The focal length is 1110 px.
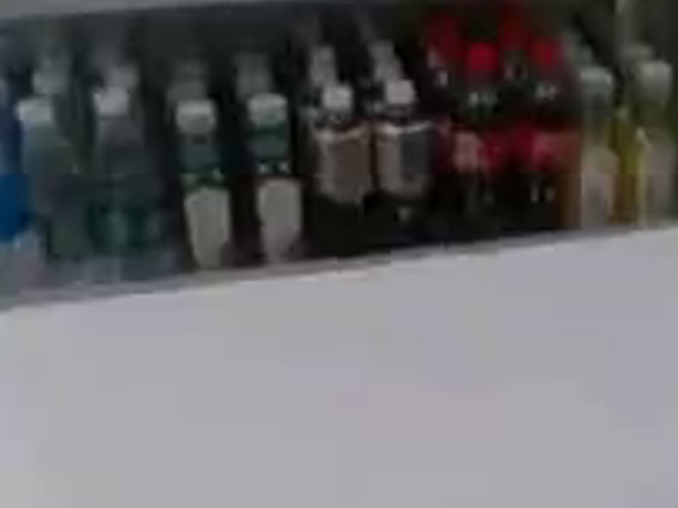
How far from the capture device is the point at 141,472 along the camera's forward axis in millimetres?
325

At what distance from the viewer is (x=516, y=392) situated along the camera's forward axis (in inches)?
13.58

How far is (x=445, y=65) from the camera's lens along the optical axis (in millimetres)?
1218

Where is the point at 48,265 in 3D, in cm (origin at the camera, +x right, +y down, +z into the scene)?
(-30.0, 1.5, 122.1)

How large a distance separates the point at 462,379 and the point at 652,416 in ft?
0.20

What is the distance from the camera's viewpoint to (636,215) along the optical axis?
1273mm

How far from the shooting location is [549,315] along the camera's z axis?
1.255 ft

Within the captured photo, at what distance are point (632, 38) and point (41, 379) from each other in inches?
42.72

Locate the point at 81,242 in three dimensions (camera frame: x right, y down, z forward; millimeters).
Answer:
(-264, -10, 1216)

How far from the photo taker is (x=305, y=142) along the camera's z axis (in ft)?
4.01

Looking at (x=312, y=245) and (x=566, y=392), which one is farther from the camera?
(x=312, y=245)

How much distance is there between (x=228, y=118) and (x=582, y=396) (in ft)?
3.05

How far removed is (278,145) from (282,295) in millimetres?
806

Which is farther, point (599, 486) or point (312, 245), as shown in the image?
point (312, 245)

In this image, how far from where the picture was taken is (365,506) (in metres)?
0.30

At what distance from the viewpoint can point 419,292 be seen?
1.319 feet

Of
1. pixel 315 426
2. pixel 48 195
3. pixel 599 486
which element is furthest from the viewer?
pixel 48 195

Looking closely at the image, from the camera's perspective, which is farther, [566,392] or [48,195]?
[48,195]

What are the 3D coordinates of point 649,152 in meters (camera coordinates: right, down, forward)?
(0.361, -0.118, 1.249)

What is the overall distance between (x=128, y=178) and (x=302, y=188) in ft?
0.60

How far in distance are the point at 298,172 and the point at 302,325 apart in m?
0.86

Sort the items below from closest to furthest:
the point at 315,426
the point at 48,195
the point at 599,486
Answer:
the point at 599,486, the point at 315,426, the point at 48,195

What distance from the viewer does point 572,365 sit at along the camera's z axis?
35.5 cm
